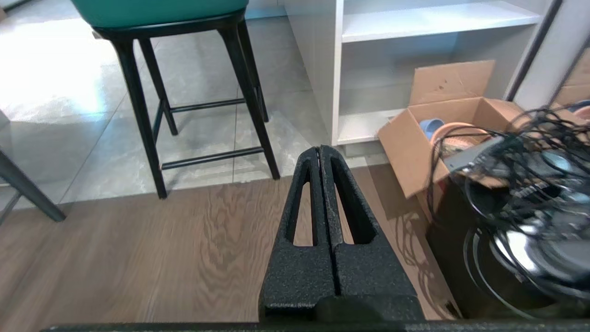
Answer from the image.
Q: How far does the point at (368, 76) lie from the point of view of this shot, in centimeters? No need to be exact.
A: 123cm
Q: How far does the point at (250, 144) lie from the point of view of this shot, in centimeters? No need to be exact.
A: 120cm
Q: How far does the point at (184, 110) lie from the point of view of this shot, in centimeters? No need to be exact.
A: 119cm
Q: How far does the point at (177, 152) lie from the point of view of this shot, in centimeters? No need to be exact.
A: 119cm
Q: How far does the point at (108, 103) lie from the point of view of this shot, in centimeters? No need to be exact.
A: 152cm
